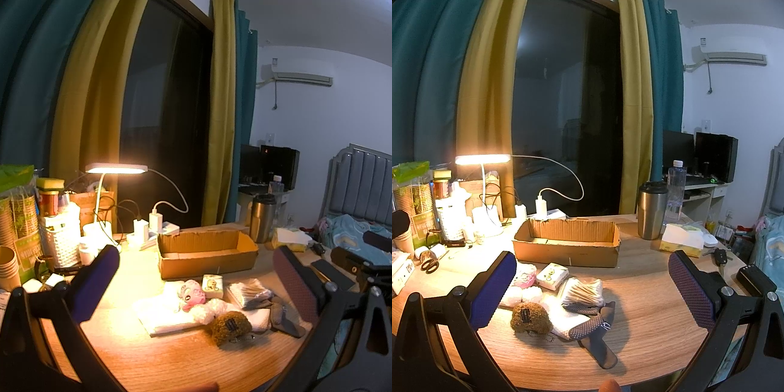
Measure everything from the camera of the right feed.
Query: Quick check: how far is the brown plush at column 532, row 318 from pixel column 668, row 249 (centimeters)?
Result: 39.0
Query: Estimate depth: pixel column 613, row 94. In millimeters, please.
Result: 1150
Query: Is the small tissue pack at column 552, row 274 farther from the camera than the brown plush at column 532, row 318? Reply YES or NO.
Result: YES
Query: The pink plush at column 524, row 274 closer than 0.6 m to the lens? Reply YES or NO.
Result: YES
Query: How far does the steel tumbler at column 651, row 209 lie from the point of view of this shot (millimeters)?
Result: 510
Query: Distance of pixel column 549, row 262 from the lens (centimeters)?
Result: 43.5
